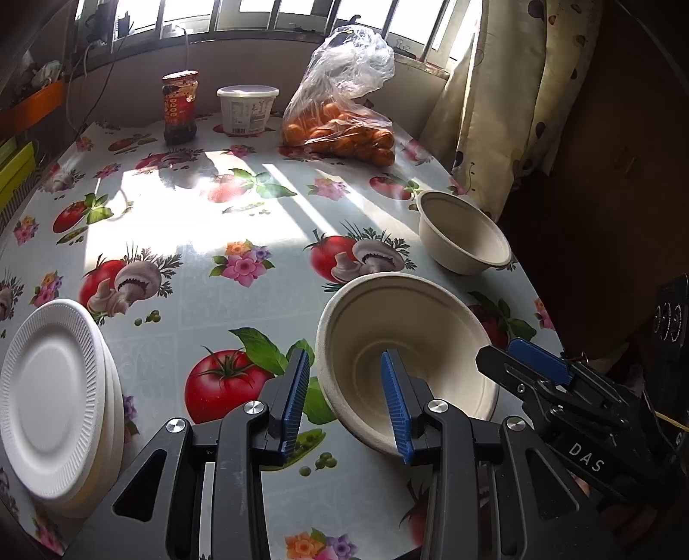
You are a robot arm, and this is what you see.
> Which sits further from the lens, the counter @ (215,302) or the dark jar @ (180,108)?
The dark jar.
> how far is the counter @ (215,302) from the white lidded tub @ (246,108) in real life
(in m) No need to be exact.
0.37 metres.
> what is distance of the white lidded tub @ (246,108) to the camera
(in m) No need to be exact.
0.36 metres.
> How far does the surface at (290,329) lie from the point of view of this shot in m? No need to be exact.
0.21 metres.
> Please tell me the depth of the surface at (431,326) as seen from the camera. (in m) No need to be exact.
0.20 metres.
